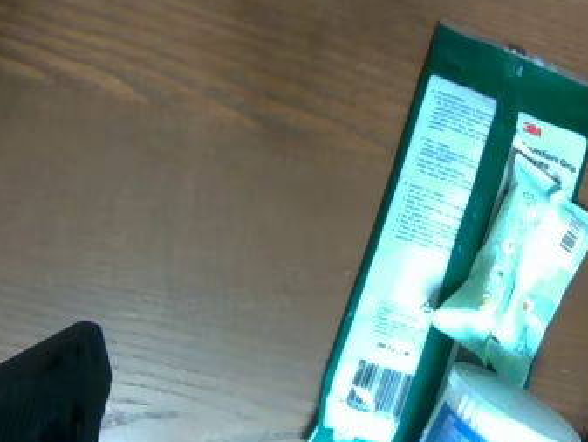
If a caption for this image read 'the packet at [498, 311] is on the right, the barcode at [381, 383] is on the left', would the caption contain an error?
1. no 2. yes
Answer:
1.
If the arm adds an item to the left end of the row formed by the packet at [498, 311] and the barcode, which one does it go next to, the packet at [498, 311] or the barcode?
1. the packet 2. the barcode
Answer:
2.
